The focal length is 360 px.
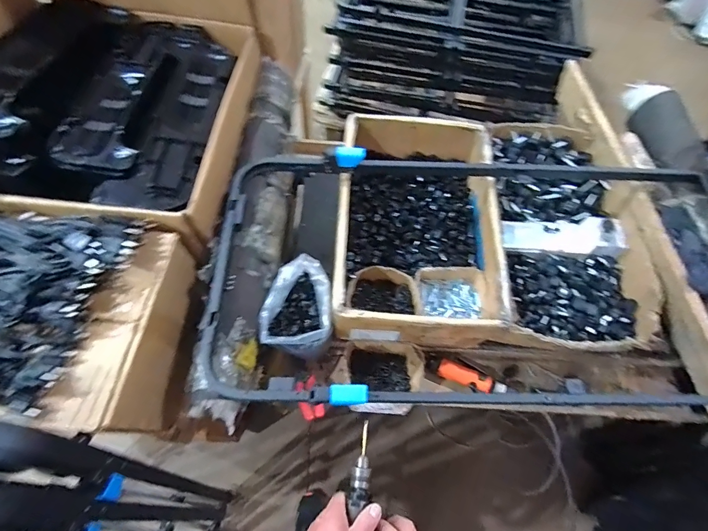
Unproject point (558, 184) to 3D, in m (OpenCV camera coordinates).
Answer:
(0.535, -0.211, 0.950)

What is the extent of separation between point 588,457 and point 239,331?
57.28 inches

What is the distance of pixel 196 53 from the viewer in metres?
0.855

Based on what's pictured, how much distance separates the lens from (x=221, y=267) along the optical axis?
663 millimetres

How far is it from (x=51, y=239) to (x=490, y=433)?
1.357m

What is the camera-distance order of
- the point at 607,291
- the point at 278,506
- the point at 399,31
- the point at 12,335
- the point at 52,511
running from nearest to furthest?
the point at 52,511
the point at 12,335
the point at 607,291
the point at 278,506
the point at 399,31

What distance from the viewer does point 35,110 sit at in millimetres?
706

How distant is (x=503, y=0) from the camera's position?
179.1 centimetres

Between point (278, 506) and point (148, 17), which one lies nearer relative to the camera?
point (148, 17)

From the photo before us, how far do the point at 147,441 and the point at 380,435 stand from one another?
2.764ft

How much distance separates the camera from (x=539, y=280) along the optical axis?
2.735 ft

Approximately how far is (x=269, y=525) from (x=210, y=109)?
4.264 ft

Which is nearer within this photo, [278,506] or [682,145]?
[682,145]

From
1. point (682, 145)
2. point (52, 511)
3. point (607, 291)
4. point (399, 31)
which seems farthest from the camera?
point (399, 31)

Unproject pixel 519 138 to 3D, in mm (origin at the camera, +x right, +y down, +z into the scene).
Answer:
(451, -347, 994)

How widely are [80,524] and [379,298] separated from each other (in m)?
0.642

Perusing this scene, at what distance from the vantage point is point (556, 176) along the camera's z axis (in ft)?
2.753

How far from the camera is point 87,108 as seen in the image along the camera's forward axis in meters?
0.755

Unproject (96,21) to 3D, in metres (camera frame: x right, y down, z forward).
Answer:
(-0.590, -0.559, 0.833)

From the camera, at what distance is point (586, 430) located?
4.599 ft

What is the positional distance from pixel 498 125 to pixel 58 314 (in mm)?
1066

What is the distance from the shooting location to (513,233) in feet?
2.895

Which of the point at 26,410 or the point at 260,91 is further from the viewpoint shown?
the point at 260,91
